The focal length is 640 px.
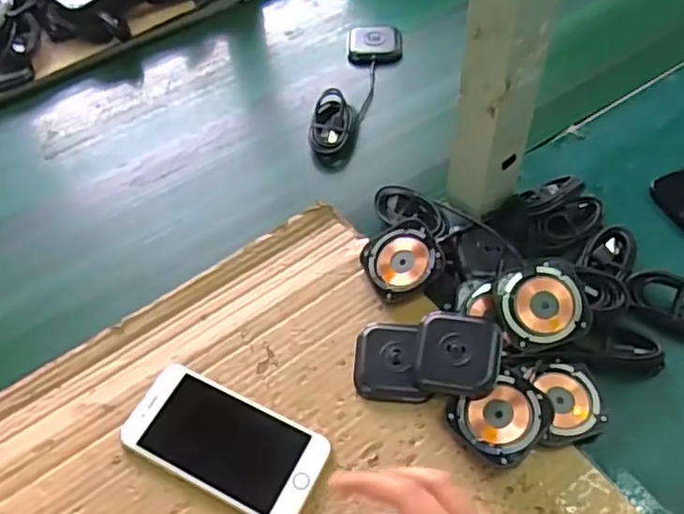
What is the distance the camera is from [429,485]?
0.343 metres

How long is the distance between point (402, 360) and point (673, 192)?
0.288m

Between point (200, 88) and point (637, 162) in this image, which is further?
point (200, 88)

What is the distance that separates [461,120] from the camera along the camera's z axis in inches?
18.74

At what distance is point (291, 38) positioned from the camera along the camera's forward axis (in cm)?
73.3

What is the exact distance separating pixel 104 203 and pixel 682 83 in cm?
58.9

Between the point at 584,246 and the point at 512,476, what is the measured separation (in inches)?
7.74

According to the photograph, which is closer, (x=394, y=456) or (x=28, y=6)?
(x=394, y=456)

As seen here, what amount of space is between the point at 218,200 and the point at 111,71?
0.257 meters

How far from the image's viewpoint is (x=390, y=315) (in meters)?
0.490

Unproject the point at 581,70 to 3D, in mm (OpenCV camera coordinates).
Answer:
(253, -196, 675)

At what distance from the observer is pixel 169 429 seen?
1.441 ft

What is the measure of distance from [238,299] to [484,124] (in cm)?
23.4

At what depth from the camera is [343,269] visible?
52.0cm

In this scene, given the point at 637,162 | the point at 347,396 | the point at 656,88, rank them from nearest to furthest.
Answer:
the point at 347,396, the point at 637,162, the point at 656,88

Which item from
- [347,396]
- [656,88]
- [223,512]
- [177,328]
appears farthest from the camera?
[656,88]

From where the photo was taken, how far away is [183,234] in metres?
0.583

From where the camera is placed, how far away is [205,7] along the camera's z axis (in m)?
0.748

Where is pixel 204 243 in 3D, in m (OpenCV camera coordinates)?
(-0.125, -0.012, 0.582)

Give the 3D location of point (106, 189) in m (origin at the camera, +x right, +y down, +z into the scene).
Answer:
(-0.224, -0.064, 0.608)

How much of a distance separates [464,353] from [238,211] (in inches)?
10.32

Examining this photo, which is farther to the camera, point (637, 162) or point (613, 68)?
point (613, 68)

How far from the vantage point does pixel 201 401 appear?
0.450m
